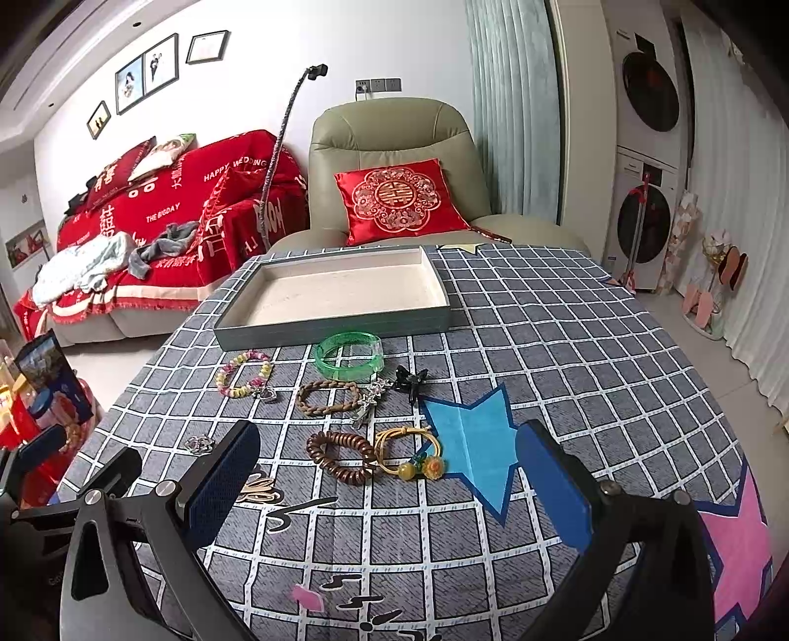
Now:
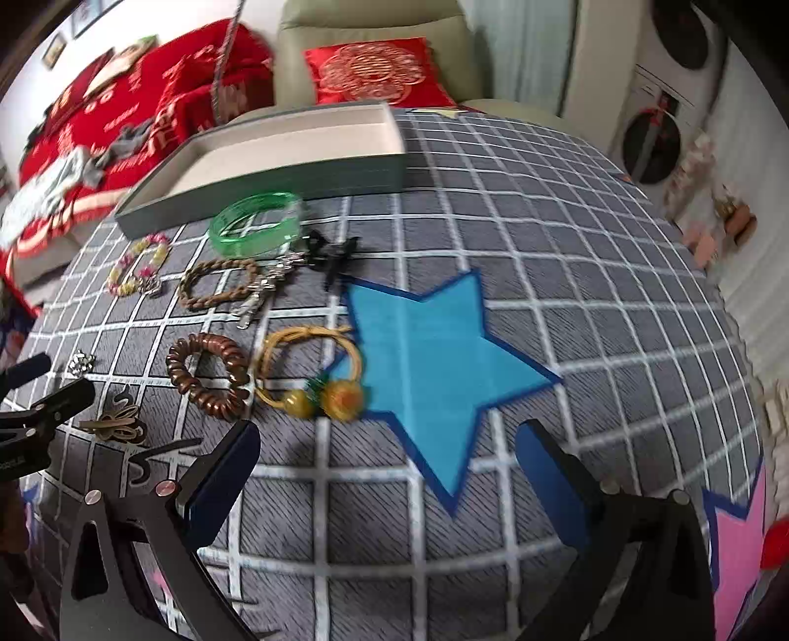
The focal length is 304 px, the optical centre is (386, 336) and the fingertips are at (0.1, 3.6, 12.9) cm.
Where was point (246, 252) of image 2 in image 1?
[347, 378]
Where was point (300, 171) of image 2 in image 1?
[374, 317]
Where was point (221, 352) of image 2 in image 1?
[353, 444]
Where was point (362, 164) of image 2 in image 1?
[419, 314]
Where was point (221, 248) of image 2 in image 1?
[325, 373]
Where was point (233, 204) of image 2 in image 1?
[327, 339]
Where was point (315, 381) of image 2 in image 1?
[419, 457]
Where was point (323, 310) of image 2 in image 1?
[410, 417]
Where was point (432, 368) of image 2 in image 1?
[482, 446]
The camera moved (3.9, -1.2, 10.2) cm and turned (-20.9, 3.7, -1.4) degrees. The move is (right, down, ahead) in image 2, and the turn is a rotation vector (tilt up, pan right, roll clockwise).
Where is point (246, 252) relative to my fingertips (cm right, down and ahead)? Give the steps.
Match in image 1: (347, 378)
Lens distortion: too large to triangulate
Depth by eye ≈ 17.8 cm
Right of the camera ≈ -9.1 cm
Down from the camera ≈ -5.5 cm
Offset = (right, down, depth) - fingertips = (-9.1, -5.5, 17.8) - (0.1, 3.6, 12.9) = (-9.2, -9.1, 4.9) cm
Between the fingers? no
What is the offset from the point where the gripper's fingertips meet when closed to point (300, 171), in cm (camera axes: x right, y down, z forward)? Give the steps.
Match in image 1: (374, 317)
Lens distortion: too large to triangulate
Depth by eye ≈ 20.4 cm
Right of the camera ≈ -6.7 cm
Down from the camera ≈ -12.8 cm
Offset = (right, down, depth) - fingertips = (-6.7, -12.8, 20.4) - (0.1, 3.6, 12.9) = (-6.8, -16.4, 7.5) cm
Between the fingers? no
